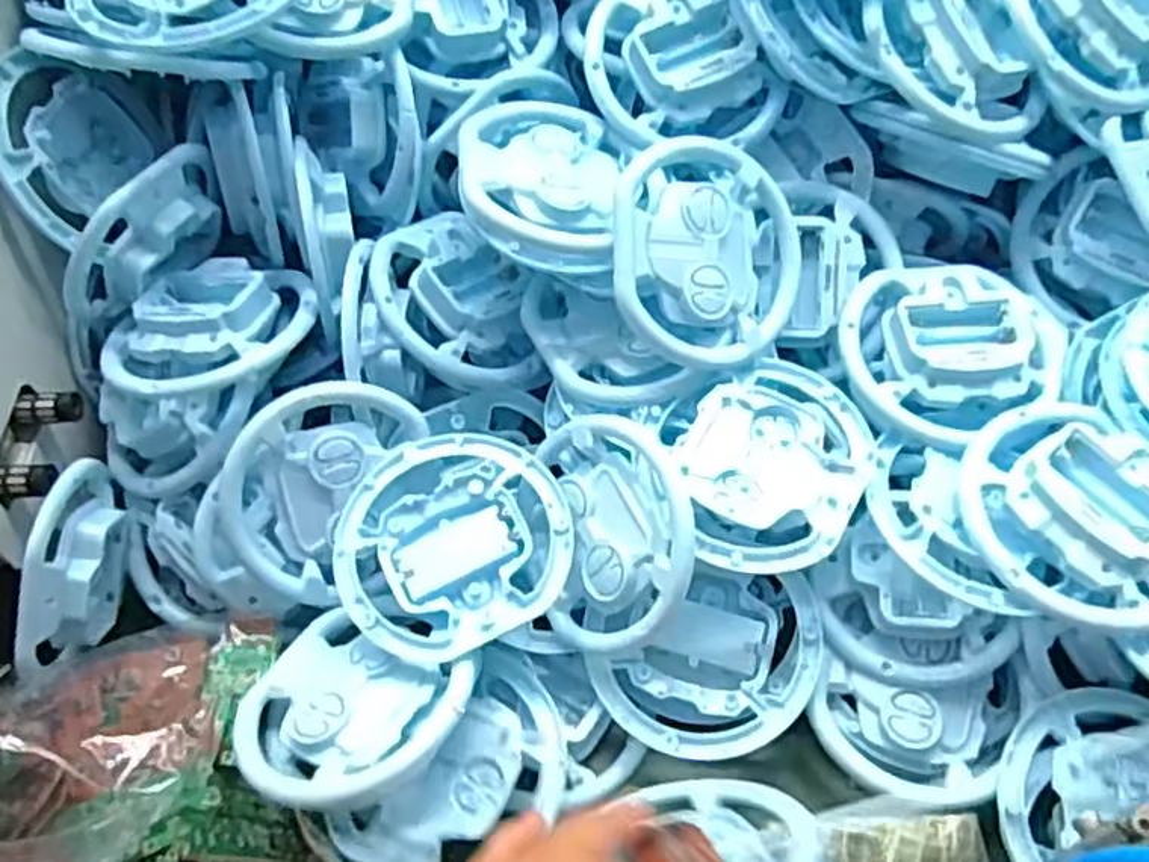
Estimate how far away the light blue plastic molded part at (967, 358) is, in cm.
43.2
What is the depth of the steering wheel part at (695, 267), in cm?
42.9
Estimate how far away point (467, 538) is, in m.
0.410
